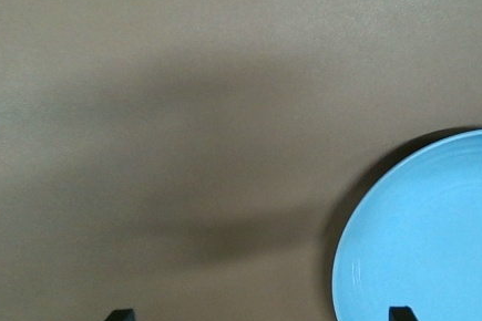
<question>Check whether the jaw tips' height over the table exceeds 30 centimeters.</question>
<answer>No</answer>
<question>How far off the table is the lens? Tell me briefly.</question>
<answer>The camera is 27.0 centimeters above the table.</answer>
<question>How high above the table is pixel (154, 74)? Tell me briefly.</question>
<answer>Measured up from the table, pixel (154, 74) is at 0.0 centimeters.</answer>
